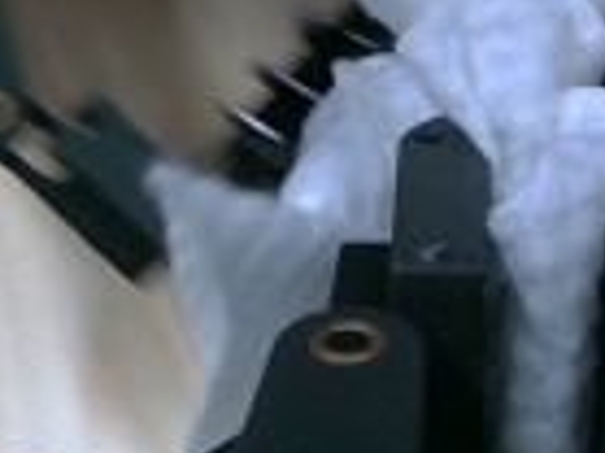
distance the surface at (224, 76) to the white wipe @ (489, 10) - 10.2 cm
closer to viewer the surface at (224, 76) vs the white wipe @ (489, 10) - the white wipe @ (489, 10)
camera proximity the surface at (63, 6) vs the surface at (467, 294) - the surface at (467, 294)
estimated depth of the surface at (328, 167) - 9.6 cm
camera depth of the surface at (84, 176) - 12.1 cm
